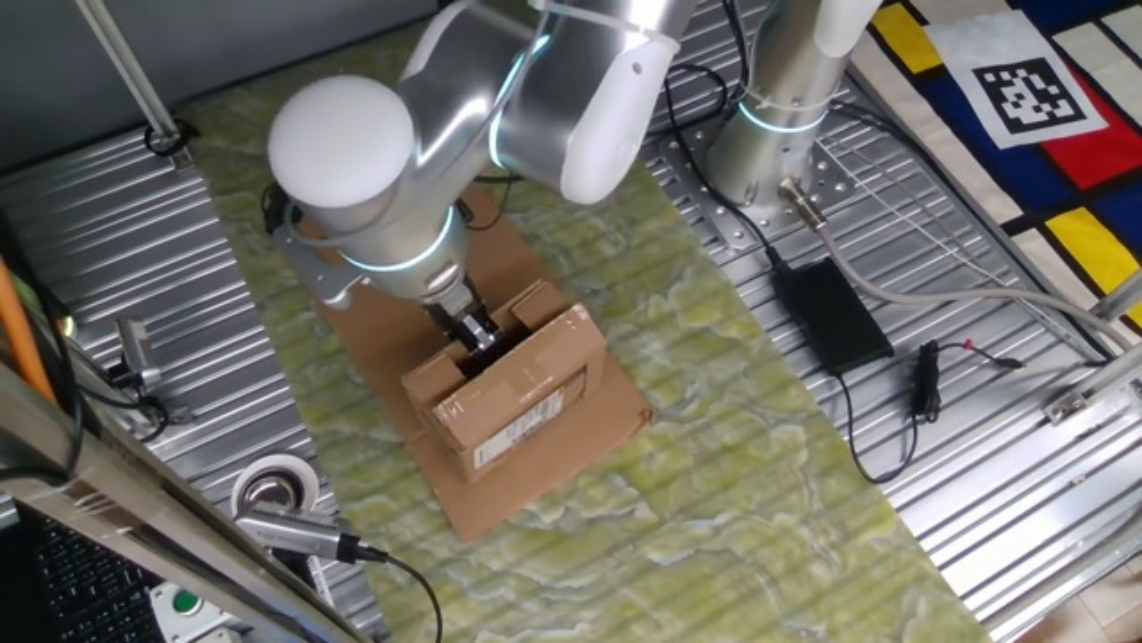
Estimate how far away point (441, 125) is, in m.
0.541
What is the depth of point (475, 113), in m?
0.553
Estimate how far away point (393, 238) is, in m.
0.585
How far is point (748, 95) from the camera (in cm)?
106.6
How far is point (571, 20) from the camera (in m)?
0.550
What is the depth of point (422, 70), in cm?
54.8
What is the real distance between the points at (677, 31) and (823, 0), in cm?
40.3
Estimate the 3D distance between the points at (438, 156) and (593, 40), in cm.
12.9
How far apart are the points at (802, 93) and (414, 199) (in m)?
0.630
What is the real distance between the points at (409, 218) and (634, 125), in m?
0.169
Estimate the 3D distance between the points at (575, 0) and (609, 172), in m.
0.115
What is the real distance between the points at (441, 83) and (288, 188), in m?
0.122
